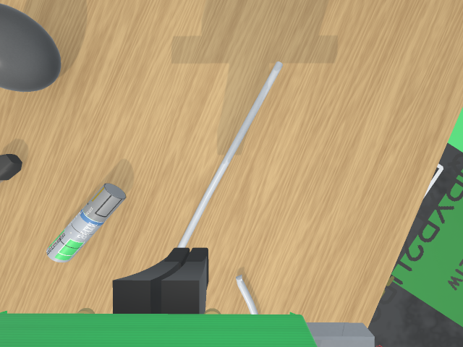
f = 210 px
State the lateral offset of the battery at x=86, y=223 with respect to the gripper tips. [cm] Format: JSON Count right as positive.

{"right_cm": -8.4}

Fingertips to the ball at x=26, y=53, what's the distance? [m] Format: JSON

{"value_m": 0.164}

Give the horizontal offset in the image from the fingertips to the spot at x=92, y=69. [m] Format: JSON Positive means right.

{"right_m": -0.091}

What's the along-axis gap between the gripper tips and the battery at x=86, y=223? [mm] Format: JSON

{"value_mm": 38}

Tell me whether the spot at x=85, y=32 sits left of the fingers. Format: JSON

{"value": true}

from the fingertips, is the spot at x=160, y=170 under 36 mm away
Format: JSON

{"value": false}

